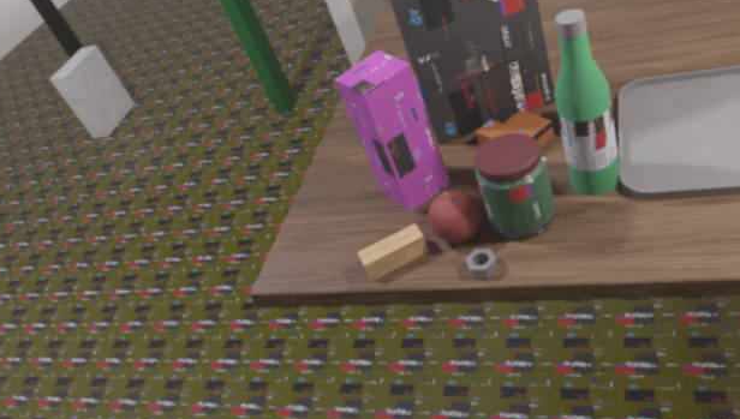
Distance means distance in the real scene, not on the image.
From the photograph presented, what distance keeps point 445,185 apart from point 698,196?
0.322m

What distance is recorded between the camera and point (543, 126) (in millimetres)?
918

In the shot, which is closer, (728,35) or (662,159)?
(662,159)

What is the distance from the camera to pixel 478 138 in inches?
38.03

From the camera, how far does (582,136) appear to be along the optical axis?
0.770 meters

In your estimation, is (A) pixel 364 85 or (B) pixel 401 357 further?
(B) pixel 401 357

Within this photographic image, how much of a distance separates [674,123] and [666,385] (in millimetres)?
956

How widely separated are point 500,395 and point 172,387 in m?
1.041

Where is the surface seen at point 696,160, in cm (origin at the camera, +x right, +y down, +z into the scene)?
(39.8, -6.0, 80.9)

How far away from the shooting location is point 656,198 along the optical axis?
78.5 cm

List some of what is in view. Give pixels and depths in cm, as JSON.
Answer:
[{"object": "bottle", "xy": [584, 111], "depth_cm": 74.6}, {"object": "tray", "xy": [718, 133], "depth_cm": 82.9}, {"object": "box", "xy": [394, 129], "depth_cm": 84.4}, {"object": "nut", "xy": [482, 258], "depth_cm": 80.3}]

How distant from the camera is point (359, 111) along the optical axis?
84.4 cm

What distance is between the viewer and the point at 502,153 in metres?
0.775

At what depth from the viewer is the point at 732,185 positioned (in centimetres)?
74.7

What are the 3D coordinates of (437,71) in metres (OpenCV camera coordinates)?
(0.095, -0.192, 0.934)

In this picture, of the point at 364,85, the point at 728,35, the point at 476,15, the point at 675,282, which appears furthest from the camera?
the point at 728,35

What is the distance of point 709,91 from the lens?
892mm

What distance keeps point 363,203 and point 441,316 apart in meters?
1.091
